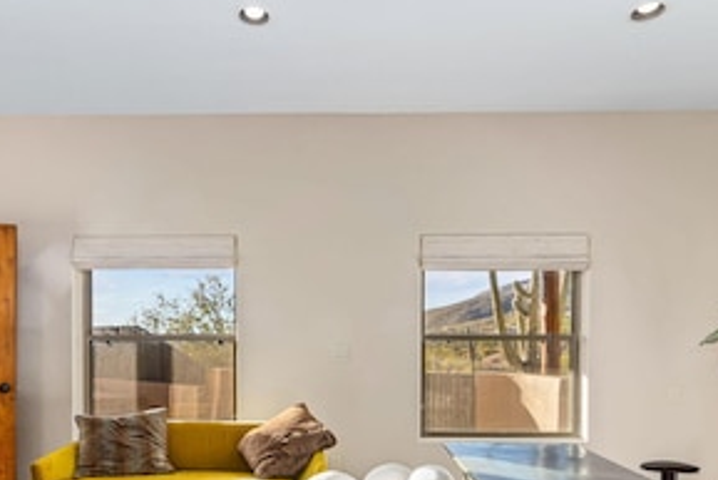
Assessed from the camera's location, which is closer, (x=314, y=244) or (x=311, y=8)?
(x=311, y=8)

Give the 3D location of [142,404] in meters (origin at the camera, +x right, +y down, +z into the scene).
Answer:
(-1.65, 1.27, 4.14)

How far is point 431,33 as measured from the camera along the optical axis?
3.35m

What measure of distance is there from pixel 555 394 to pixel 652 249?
1.22 meters

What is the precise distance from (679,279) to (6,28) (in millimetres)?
4457

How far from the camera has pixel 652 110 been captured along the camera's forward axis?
444 cm

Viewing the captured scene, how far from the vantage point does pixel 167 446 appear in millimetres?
3600

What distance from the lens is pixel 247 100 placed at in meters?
4.12

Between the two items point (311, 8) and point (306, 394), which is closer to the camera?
point (311, 8)

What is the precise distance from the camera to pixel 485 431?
4141mm

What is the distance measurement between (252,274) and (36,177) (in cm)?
173

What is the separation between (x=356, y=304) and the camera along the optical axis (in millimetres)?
4167

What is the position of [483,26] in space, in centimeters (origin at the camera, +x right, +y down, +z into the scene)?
(62, -103, 329)

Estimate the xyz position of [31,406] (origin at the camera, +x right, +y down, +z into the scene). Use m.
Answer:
(-2.41, 1.24, 3.96)

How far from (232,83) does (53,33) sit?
1.02m

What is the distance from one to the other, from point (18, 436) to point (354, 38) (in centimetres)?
351

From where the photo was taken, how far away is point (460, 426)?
163 inches

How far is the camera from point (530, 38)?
3.43m

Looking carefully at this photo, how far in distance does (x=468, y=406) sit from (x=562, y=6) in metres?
2.56

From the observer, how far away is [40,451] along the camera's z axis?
390 centimetres

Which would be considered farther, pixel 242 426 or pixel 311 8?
pixel 242 426
